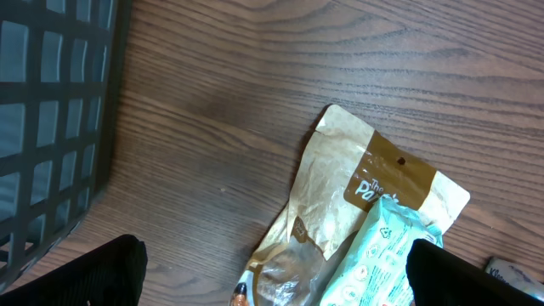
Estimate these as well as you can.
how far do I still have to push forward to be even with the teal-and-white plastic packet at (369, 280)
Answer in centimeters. 7.8 cm.
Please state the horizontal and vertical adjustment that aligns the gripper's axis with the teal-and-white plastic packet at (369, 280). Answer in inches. Aligning the claw with the teal-and-white plastic packet at (369, 280) in the gripper frame takes 3.0 in right and 4.4 in down.
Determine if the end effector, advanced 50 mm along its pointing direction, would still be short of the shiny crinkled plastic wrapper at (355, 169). Yes
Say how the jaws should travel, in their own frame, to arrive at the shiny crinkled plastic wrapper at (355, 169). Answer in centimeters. Move the gripper 6.6 cm right, 3.6 cm down and 12.1 cm forward.
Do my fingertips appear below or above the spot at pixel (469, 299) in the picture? In the picture, the fingertips are above the spot at pixel (469, 299).
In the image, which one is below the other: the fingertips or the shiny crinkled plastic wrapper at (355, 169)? The fingertips appear below the shiny crinkled plastic wrapper at (355, 169) in the image.
